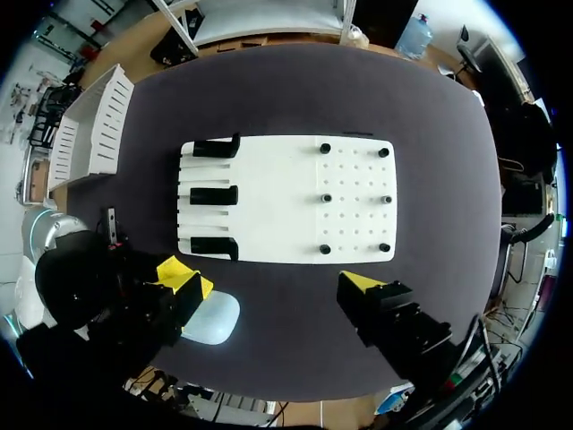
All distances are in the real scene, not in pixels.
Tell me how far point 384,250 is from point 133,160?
0.419 metres

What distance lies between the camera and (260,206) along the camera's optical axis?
230mm

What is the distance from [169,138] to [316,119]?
225mm

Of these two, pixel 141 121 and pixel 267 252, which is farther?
pixel 141 121

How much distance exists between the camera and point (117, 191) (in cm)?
26.7

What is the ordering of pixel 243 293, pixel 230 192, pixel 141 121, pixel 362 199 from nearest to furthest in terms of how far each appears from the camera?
pixel 230 192
pixel 362 199
pixel 243 293
pixel 141 121

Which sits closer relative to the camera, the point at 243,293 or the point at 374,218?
the point at 374,218

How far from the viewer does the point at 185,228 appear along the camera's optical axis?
241 mm

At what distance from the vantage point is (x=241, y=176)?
233 millimetres

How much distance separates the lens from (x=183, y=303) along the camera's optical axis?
0.082 metres

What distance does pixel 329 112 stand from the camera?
228 mm

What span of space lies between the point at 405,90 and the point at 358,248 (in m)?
0.274

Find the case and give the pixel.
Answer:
[213,319]

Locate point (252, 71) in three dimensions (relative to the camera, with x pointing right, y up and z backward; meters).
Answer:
(-0.036, 0.218, -0.240)

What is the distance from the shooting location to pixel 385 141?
0.220 meters

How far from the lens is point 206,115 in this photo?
9.74 inches

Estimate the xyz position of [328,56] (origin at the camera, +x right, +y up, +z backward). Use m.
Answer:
(0.086, 0.250, -0.228)

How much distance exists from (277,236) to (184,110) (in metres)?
0.244
